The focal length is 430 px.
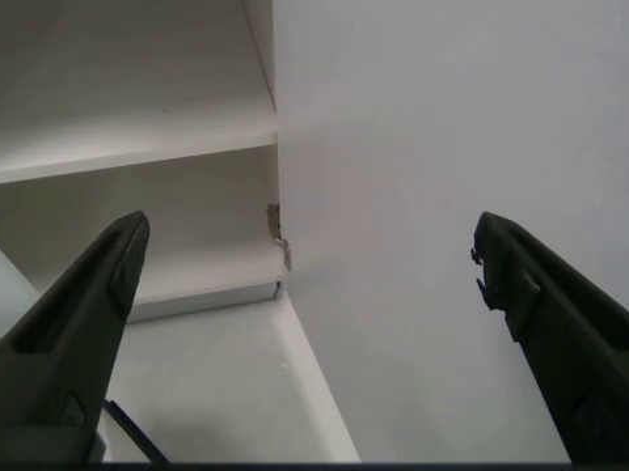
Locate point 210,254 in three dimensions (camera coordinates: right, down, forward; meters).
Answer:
(-0.175, 0.032, 0.703)

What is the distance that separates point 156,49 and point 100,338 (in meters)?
0.586

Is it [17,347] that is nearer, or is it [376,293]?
[17,347]

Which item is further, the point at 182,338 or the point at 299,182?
the point at 182,338

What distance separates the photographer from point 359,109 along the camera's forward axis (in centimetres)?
26.7

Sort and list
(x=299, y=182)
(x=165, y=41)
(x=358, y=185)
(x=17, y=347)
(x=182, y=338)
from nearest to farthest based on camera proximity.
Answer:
1. (x=17, y=347)
2. (x=358, y=185)
3. (x=299, y=182)
4. (x=165, y=41)
5. (x=182, y=338)

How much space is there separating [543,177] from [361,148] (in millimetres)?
143

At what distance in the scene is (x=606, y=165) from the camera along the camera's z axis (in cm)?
12.8

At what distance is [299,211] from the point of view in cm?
48.5

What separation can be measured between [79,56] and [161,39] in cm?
11.4

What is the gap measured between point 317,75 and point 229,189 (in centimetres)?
49.2

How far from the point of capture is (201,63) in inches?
21.62

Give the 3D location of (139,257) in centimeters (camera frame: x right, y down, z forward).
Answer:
(-4.6, 0.6, 10.9)

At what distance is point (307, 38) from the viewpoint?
312 millimetres

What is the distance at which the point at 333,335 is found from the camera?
48.8 cm

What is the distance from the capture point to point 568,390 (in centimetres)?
8.7

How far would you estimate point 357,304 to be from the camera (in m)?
0.377

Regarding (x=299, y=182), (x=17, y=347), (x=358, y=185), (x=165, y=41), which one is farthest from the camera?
(x=165, y=41)

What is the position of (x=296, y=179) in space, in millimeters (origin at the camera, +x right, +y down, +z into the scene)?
(-20, -59, 454)

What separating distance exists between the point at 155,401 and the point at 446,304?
0.603m

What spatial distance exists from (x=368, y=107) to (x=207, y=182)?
0.580 m

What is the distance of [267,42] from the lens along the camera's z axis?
464 mm
